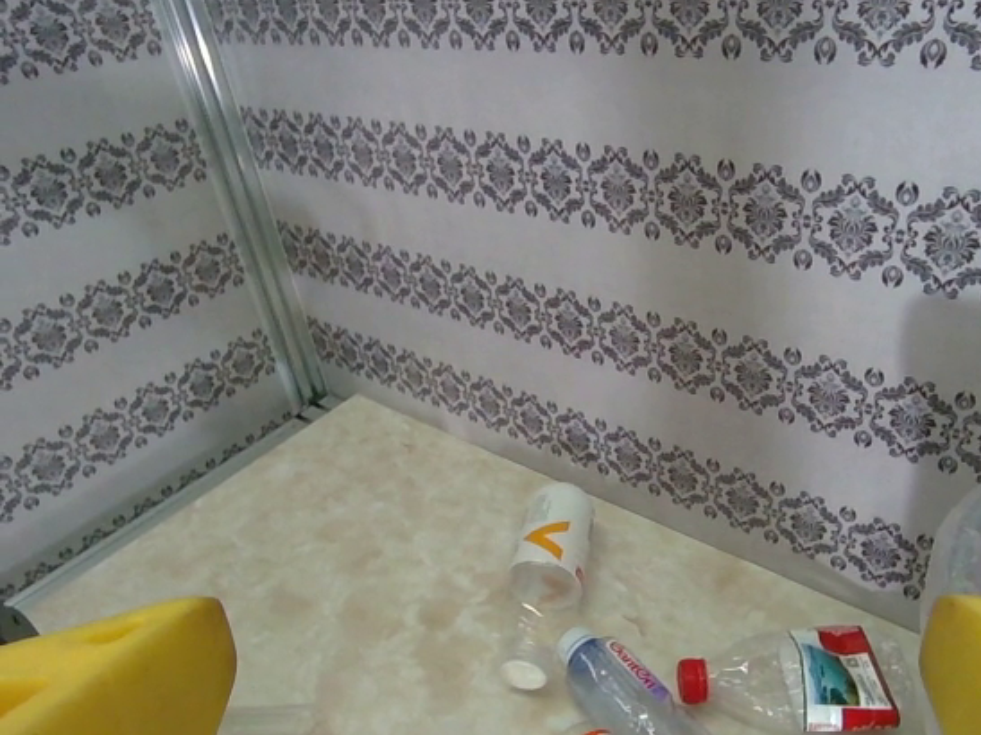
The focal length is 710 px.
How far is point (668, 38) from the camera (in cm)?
46.7
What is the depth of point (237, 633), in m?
0.64
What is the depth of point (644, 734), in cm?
48.6
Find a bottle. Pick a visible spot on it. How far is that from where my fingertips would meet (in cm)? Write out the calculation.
Where the fingertips would meet: pixel (579, 632), depth: about 9.3 cm
Bottle: pixel (818, 680), depth: about 51.2 cm
Forward = object depth - fingertip depth = 51.2 - 9.3 = 41.9 cm
Right of the fingertips: about 17.8 cm
Down from the fingertips: about 19.4 cm
Straight-line distance = sqrt(forward^2 + right^2 + down^2) = sqrt(41.9^2 + 17.8^2 + 19.4^2) = 49.5 cm
